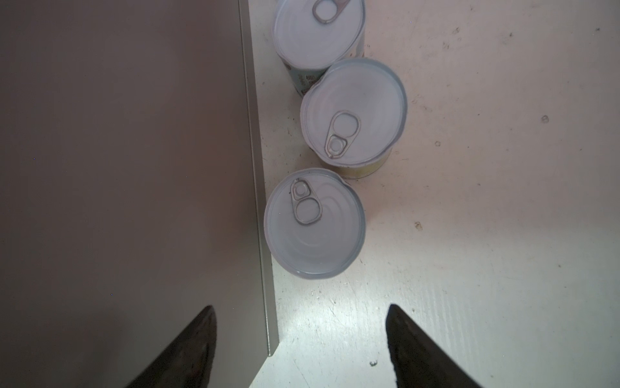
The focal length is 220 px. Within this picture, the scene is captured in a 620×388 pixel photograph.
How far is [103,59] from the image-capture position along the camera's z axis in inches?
3.86

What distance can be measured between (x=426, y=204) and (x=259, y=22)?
0.26m

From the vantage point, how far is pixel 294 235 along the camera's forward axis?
16.1 centimetres

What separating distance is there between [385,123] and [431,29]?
12.8cm

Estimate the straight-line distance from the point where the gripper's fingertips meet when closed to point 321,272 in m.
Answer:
0.06

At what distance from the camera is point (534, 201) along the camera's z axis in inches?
6.79

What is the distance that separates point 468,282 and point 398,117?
0.14 m

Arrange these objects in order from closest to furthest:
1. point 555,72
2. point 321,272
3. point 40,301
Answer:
point 40,301 → point 321,272 → point 555,72

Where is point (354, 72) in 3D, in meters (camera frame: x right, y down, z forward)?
(0.041, -0.082, 0.157)

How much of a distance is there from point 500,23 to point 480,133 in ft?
0.30

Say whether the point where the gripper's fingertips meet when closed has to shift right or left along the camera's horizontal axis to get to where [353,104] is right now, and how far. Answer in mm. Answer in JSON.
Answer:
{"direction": "right", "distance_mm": 42}

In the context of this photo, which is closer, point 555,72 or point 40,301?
point 40,301

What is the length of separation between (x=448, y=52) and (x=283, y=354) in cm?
31.1

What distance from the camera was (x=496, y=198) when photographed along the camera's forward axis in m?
0.18

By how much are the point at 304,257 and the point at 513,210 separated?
0.17 metres

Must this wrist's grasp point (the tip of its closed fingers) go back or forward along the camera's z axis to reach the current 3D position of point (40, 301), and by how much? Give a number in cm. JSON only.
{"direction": "back", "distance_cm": 2.4}

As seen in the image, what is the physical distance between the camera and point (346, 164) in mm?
154

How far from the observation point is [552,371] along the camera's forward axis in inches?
6.41

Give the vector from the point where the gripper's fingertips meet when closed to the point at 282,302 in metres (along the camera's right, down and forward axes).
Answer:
(-0.014, 0.054, 0.127)

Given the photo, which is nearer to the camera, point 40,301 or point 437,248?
point 40,301

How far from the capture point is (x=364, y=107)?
15.4 cm

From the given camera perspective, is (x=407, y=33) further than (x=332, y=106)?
Yes

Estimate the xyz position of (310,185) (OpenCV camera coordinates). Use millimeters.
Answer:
(10, -6, 161)

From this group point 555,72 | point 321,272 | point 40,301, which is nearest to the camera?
point 40,301

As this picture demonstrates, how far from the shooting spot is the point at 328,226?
156 mm

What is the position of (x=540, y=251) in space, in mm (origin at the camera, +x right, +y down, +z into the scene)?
(190, 42, 169)

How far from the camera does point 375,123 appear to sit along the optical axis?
0.15m
